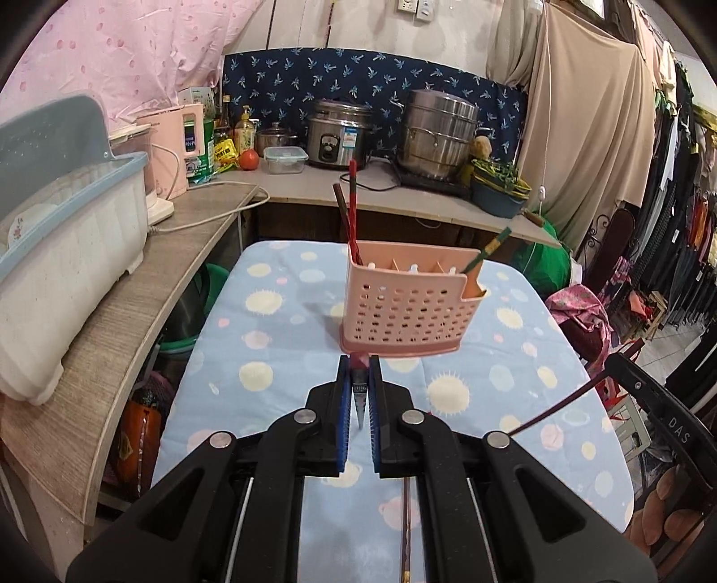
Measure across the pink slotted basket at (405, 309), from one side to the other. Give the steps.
Actual span ≈ 15.7 cm
Opposite edges: (408, 356), (418, 245)
Apparent span = sqrt((418 - 408)^2 + (356 - 245)^2) = 111 px
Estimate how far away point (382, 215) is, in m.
0.845
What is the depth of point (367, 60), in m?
0.876
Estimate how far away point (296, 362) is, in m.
0.355
